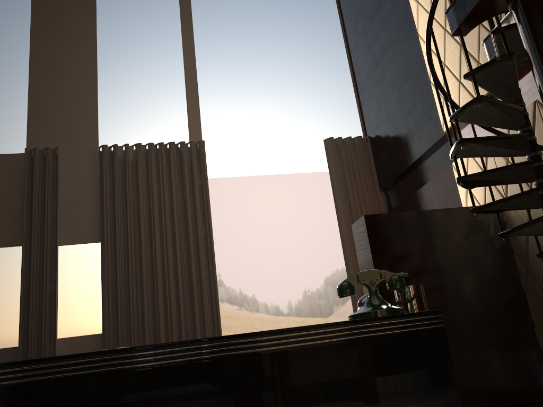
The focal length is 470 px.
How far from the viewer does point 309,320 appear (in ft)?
21.0

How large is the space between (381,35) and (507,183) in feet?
12.2

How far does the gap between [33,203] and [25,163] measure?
1.73 ft

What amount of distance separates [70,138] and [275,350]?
5678 millimetres

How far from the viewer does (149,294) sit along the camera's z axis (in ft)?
18.1

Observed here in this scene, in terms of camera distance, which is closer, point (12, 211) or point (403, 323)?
point (403, 323)

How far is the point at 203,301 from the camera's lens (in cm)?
552

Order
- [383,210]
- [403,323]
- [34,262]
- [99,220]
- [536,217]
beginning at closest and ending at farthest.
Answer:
[403,323], [536,217], [34,262], [99,220], [383,210]

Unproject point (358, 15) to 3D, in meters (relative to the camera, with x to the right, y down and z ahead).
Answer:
(1.23, -2.67, 6.69)

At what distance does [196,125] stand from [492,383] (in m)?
4.57

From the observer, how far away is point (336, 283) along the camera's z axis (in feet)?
21.7

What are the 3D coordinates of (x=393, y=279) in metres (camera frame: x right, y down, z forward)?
(0.33, 0.20, 1.27)

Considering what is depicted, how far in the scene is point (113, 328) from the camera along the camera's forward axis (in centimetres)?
532

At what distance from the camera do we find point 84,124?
6.10 m

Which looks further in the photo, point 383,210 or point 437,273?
point 383,210

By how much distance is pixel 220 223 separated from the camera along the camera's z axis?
6.62 meters

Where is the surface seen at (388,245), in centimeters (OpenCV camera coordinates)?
(92, 33, 368)

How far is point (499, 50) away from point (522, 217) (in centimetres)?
153

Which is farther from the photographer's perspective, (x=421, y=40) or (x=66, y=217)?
(x=66, y=217)

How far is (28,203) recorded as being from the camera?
18.4 feet

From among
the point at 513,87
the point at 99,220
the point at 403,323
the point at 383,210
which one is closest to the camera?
the point at 403,323

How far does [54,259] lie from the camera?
5.44 m

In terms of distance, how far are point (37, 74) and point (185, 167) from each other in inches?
92.5
